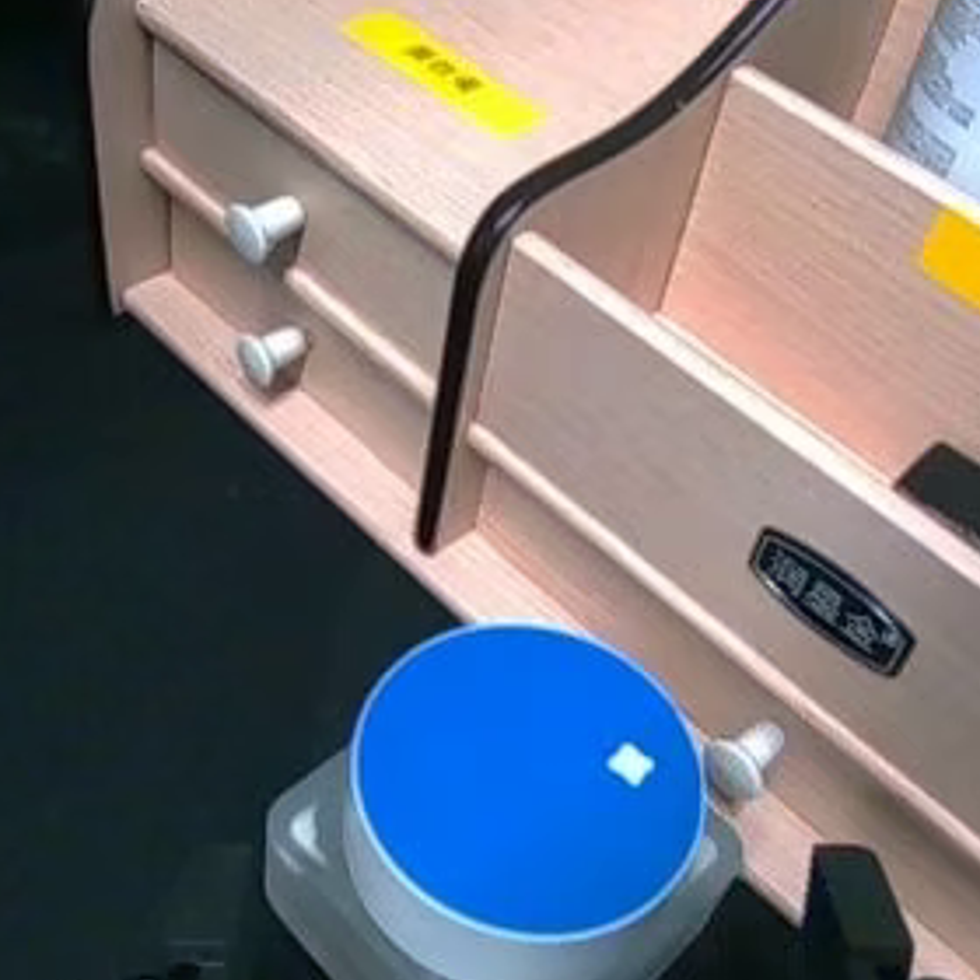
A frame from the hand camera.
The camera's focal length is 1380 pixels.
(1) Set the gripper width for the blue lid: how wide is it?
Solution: 0.052 m
